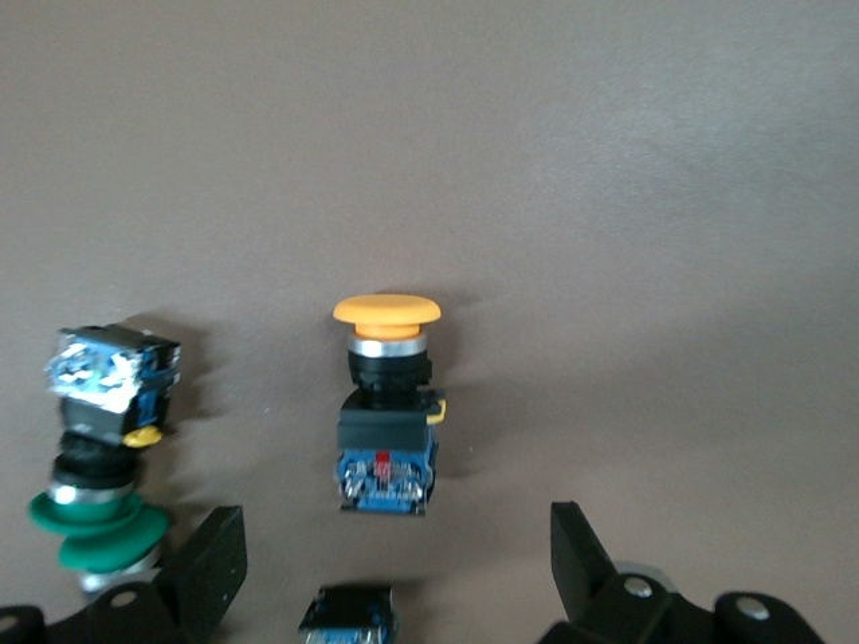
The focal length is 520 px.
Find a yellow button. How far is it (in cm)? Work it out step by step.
Pixel: (385, 315)
Opposite edges: (334, 317), (439, 317)
Apparent span = 439 - 334 = 105 px
Actual span ≈ 3.7 cm
Distance = focal length × actual span / apparent span = 520 × 3.7 / 105 = 18.3 cm
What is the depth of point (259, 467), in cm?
22.3
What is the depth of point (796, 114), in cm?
18.7
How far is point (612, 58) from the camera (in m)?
0.19
